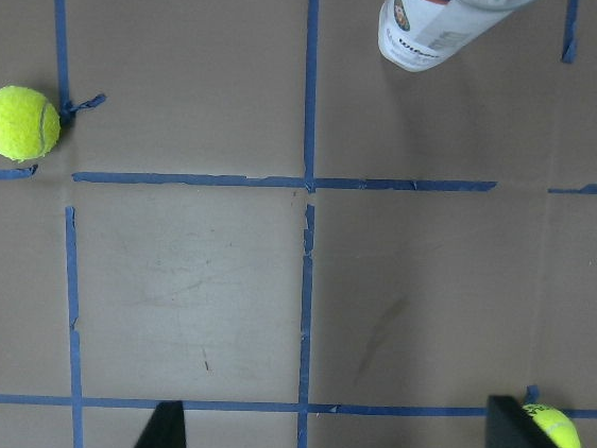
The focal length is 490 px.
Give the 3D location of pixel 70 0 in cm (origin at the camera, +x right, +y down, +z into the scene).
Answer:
(-21.5, -21.1, 46.4)

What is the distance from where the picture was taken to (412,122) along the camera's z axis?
18.91 inches

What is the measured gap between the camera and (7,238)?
49.6cm

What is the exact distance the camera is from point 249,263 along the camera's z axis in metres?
0.499

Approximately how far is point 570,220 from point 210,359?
15.49 inches

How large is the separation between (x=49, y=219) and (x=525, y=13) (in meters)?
0.504

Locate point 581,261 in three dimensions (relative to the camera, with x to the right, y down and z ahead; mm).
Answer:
(287, 38, 499)

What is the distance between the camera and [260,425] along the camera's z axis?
0.523 m

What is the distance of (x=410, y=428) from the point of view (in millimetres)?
524

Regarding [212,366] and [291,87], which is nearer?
[291,87]

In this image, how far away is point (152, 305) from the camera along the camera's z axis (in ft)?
1.658

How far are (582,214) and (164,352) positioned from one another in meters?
0.449

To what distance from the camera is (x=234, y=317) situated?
0.507 metres

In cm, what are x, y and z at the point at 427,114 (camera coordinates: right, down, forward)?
(12.5, -10.7, 47.9)

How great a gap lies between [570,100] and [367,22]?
21.1cm

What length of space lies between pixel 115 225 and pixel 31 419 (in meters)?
0.236

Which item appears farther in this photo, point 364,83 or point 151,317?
point 151,317

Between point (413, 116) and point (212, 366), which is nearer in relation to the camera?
point (413, 116)

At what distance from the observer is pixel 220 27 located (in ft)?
1.536

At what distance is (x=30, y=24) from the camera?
0.467 m

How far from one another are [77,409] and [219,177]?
11.56 inches
